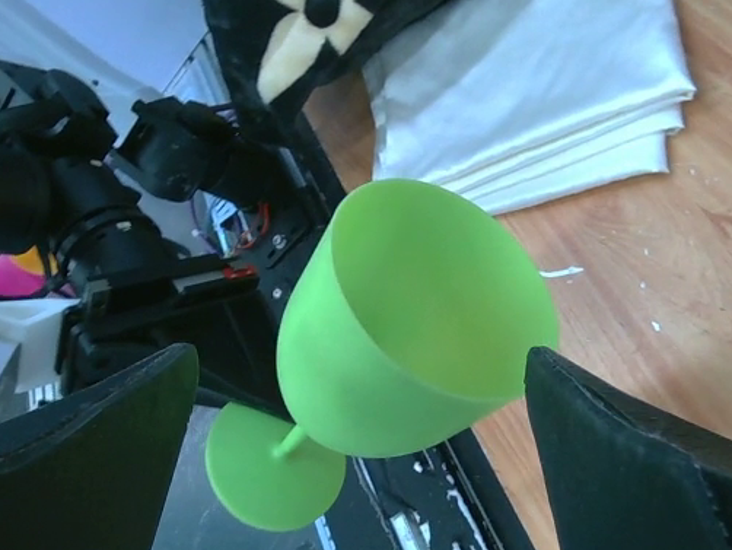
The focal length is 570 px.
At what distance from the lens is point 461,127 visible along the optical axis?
0.438 meters

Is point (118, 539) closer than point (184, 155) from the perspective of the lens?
Yes

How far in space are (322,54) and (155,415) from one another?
0.349 meters

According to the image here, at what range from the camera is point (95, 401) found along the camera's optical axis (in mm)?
102

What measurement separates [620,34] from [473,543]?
34.8 centimetres

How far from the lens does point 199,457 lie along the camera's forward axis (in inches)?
22.24

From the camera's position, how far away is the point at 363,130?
1.743 feet

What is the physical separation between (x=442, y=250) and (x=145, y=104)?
0.374 m

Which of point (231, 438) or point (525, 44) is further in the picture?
point (525, 44)

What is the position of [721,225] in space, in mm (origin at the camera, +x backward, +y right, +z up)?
(-318, 204, 29)

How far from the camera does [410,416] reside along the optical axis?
0.546 feet

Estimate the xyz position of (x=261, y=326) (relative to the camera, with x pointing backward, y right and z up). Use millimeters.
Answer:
(-317, -58, -28)

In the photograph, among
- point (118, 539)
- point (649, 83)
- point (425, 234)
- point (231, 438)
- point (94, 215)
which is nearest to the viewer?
point (118, 539)

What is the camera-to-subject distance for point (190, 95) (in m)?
0.770

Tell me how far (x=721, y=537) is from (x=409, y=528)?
0.367m

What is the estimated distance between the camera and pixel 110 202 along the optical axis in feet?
1.058

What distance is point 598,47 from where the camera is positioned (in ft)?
1.240

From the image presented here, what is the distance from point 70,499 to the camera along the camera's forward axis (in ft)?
0.294

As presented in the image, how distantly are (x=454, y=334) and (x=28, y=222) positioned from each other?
23.6cm

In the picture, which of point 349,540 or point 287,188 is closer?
point 349,540

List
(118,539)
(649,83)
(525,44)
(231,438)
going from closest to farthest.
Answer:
(118,539) < (231,438) < (649,83) < (525,44)

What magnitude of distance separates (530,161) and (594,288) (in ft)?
0.325

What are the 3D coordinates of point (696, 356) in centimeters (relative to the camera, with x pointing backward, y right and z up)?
(-30.9, 18.5, -4.6)
